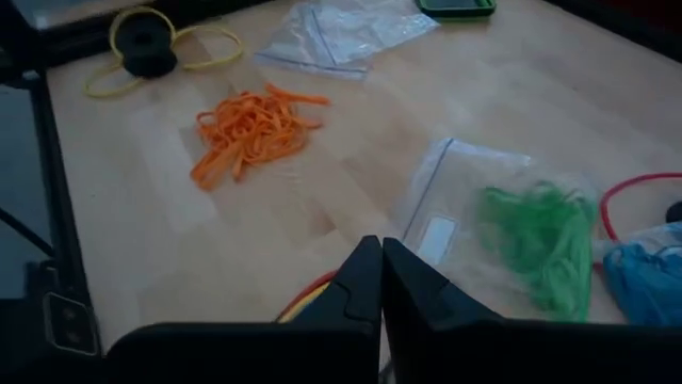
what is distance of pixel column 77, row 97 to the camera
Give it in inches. 17 in or so.
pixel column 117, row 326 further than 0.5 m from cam no
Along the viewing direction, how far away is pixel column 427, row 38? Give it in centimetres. The depth is 50 cm.
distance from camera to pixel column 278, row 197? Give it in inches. Roughly 13 in from the viewpoint.
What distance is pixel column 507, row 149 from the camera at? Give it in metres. I'd estimate 0.37 m.
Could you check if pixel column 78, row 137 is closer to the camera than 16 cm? no
